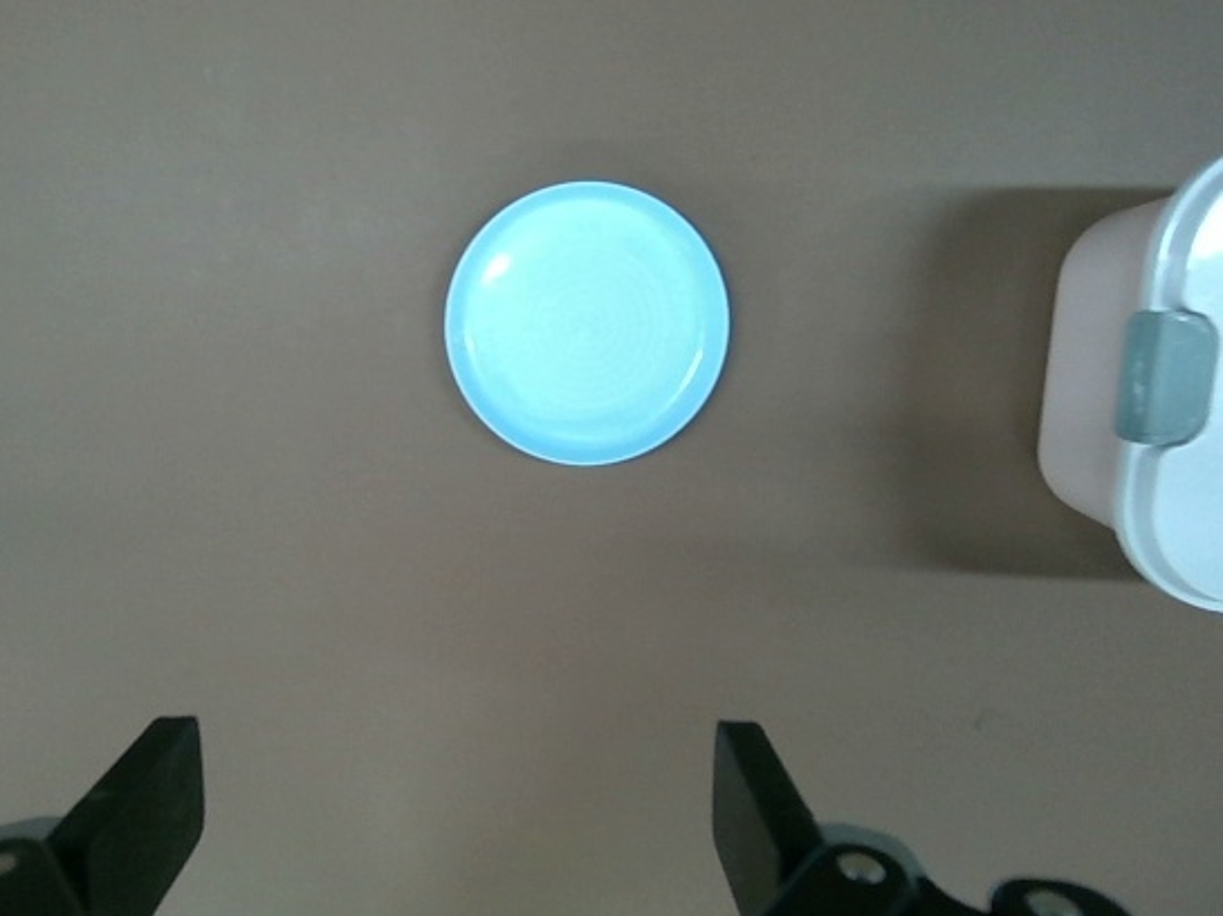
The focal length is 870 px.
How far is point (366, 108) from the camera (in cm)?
58.1
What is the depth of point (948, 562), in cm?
59.9
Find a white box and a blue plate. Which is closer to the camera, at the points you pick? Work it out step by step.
White box: at (1145, 418), depth ≈ 42.6 cm
Blue plate: at (589, 326), depth ≈ 58.7 cm
Comparison: 42.6 < 58.7
Closer: white box
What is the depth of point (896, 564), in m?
0.602
